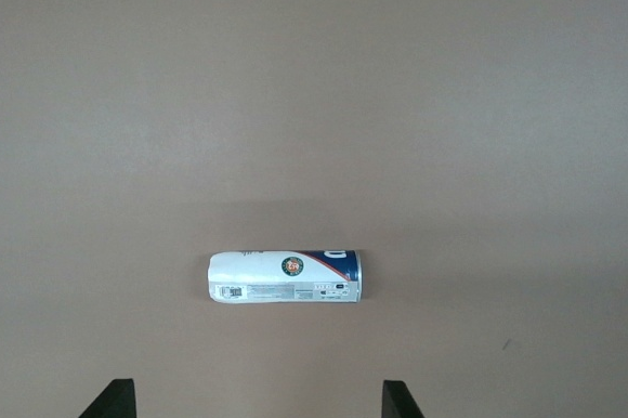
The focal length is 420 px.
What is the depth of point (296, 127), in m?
0.610
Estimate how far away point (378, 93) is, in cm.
60.1
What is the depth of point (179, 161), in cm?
62.1
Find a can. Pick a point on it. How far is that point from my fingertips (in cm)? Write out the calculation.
Where the fingertips would meet: pixel (258, 404), depth ≈ 16.4 cm
Can: pixel (246, 276), depth ≈ 57.2 cm
Forward = object depth - fingertip depth = 57.2 - 16.4 = 40.8 cm
Right of the fingertips ≈ -4.2 cm
Down from the fingertips ≈ -2.1 cm
Distance = √(forward² + right² + down²) = √(40.8² + (-4.2)² + (-2.1)²) = 41.1 cm
